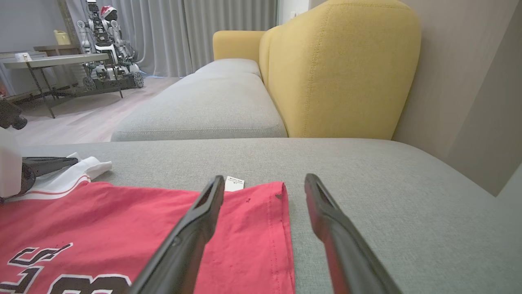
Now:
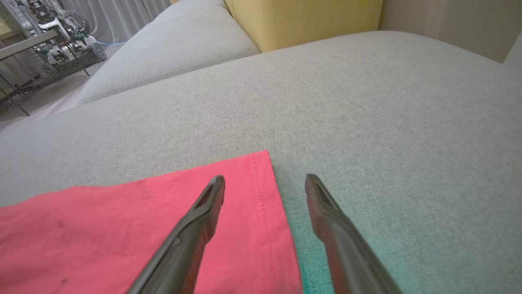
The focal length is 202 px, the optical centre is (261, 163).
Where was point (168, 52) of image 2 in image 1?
[207, 111]
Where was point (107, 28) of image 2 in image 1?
[152, 62]
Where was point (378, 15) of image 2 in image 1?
[394, 126]
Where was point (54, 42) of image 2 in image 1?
[102, 62]
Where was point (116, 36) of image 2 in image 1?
[157, 70]
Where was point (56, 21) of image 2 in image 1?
[111, 46]
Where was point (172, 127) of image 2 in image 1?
hidden
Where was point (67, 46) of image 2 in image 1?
[112, 68]
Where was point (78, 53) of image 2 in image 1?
[119, 76]
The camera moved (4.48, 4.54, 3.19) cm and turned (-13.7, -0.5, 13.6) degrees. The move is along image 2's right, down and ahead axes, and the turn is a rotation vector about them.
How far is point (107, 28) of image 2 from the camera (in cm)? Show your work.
Same point in image 1: (152, 62)
Lens distortion: too large to triangulate
Depth ≈ 284.7 cm
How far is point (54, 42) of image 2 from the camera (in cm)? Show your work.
Same point in image 1: (102, 62)
Lens distortion: too large to triangulate
Depth ≈ 205.0 cm
